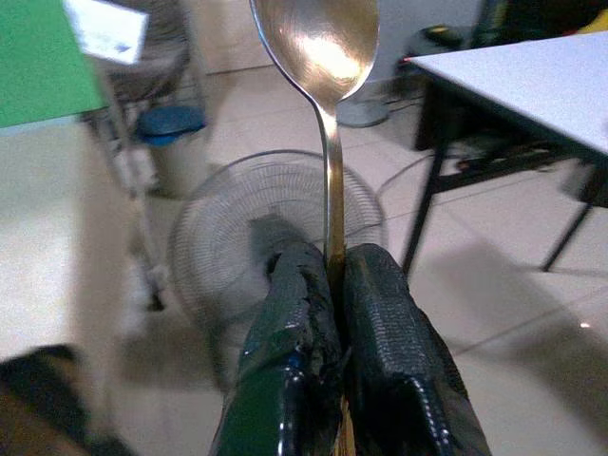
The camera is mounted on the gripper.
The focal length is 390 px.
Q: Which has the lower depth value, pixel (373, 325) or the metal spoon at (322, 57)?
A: Pixel (373, 325).
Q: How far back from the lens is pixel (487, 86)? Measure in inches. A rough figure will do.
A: 21 inches.
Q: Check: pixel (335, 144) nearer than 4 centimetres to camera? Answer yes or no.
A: No.
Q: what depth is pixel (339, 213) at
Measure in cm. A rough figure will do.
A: 10 centimetres.
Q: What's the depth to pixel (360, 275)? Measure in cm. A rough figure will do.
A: 8 centimetres.
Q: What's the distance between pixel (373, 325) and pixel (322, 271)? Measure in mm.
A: 19 millimetres.
